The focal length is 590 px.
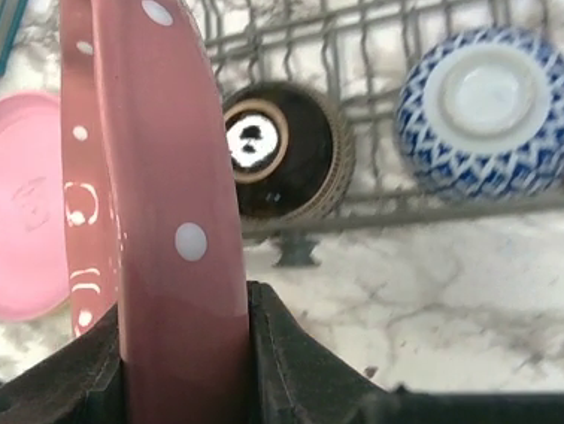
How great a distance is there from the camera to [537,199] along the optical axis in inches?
15.36

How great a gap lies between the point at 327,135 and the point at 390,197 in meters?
0.068

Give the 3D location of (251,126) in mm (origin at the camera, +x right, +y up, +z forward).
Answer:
(-20, 55, 379)

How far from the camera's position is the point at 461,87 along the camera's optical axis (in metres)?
0.347

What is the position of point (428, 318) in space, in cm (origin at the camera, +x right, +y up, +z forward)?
(9.8, -7.2, 40.3)

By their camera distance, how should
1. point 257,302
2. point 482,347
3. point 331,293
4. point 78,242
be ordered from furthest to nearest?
point 331,293
point 482,347
point 78,242
point 257,302

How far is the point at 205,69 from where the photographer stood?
0.379ft

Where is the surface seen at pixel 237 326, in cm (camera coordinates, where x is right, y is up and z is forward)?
(-0.8, -2.1, 10.6)

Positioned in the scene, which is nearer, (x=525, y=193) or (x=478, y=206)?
(x=525, y=193)

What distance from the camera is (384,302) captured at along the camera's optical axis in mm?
414

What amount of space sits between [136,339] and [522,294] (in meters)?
0.343

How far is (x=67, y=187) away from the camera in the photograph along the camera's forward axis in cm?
25.1

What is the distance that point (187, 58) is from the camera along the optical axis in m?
0.113

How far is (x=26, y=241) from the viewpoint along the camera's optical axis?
510 millimetres

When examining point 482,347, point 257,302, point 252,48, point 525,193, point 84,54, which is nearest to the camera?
point 257,302

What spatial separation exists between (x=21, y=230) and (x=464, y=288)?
0.376 m

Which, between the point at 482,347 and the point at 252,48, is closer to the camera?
the point at 482,347

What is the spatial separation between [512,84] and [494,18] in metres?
0.091

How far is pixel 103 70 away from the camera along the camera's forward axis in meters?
0.100

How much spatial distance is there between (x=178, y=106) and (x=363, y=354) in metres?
0.338

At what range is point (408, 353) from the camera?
1.328ft

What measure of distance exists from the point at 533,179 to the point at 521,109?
4.5 cm
